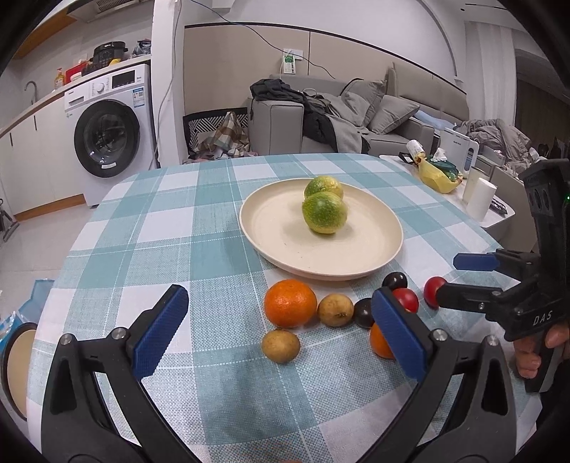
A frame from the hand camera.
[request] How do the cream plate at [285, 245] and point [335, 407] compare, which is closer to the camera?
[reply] point [335, 407]
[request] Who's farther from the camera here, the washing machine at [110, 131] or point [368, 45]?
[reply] point [368, 45]
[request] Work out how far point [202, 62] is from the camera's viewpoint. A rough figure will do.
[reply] 53 inches
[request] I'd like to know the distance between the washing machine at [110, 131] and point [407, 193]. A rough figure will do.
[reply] 65 inches
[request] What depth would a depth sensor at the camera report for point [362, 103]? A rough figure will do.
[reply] 58 inches
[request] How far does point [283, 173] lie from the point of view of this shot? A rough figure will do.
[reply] 19 inches
